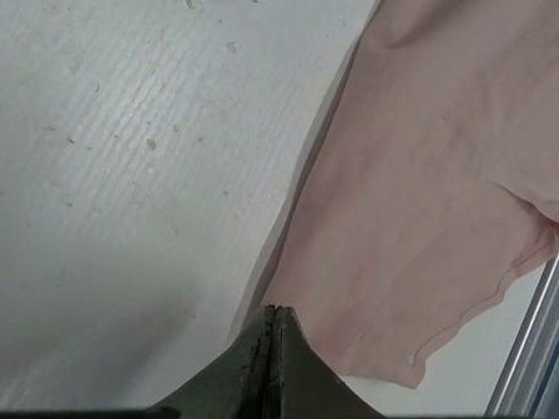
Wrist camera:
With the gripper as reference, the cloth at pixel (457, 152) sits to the right.
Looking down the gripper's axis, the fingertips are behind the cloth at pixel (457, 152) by 0.11 metres.
